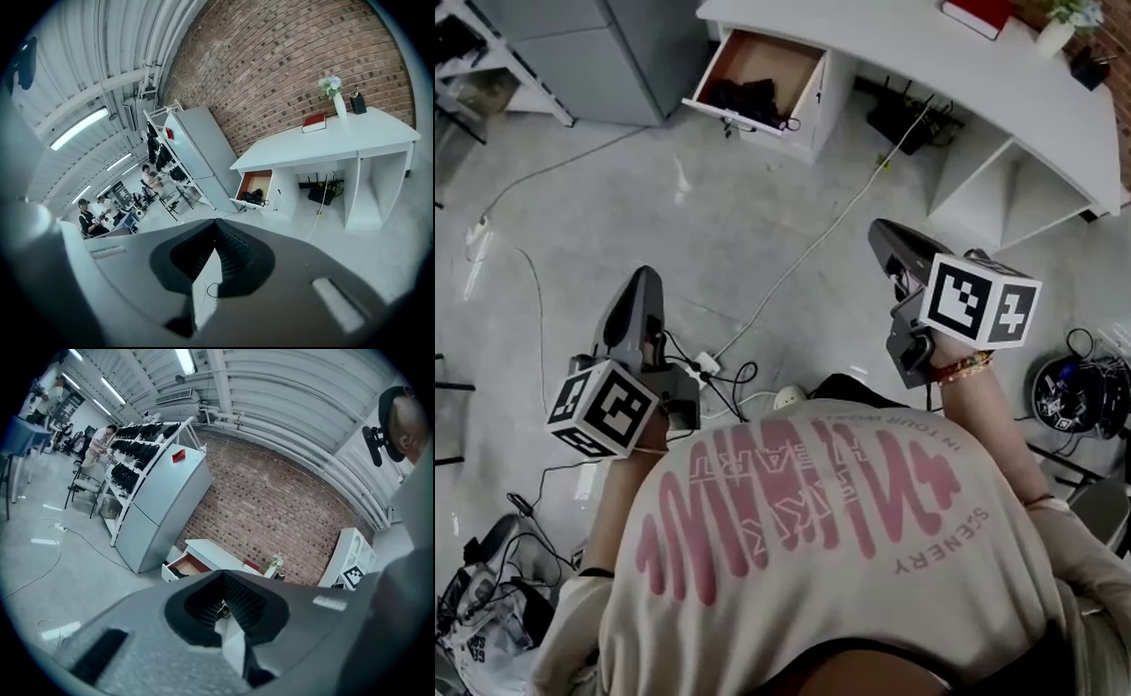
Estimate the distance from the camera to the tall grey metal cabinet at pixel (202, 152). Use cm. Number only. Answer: 112.2
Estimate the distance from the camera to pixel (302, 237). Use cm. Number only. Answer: 63.1
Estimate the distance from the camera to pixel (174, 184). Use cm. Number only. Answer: 234.8
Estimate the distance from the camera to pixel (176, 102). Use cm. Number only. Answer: 153.0
